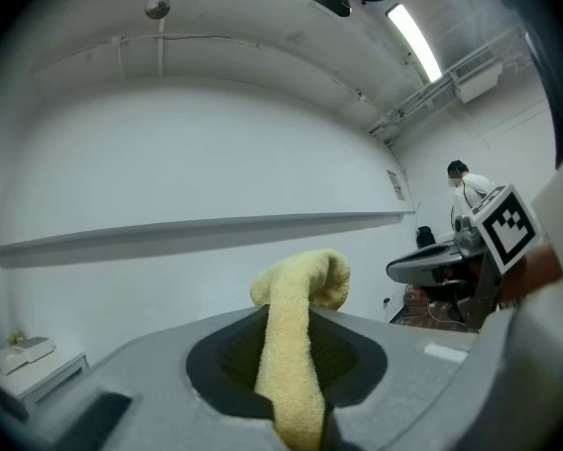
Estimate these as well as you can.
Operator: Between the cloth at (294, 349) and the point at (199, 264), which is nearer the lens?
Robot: cloth at (294, 349)
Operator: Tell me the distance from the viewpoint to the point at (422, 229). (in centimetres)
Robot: 218.2
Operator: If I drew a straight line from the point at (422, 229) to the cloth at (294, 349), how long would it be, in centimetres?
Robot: 337.8
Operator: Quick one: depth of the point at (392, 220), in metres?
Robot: 2.027
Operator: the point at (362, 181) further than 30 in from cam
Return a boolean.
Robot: True
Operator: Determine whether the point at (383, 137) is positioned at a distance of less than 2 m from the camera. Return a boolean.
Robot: False
